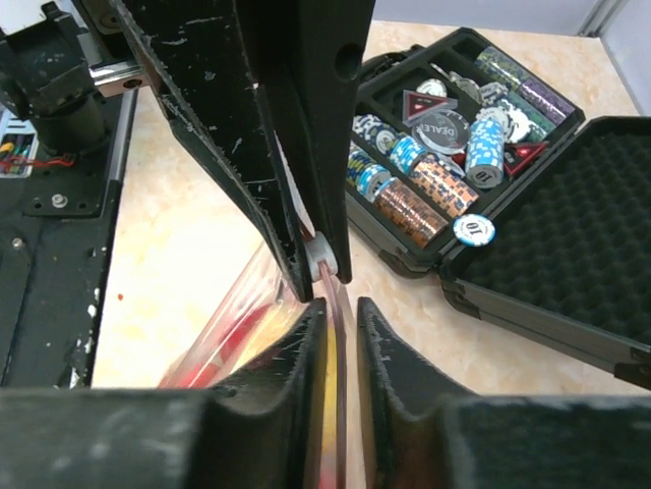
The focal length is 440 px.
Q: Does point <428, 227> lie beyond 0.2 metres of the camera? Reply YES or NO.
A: YES
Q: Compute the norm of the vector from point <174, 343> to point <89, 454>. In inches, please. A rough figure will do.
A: About 16 inches, straight-line.
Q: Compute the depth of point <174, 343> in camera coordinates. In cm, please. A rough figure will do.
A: The depth is 41 centimetres.
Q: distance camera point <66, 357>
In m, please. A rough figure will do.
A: Its depth is about 0.39 metres.
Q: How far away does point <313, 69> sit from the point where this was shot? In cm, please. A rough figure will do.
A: Depth: 10 centimetres.
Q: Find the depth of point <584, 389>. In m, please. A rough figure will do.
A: Approximately 0.42 metres.
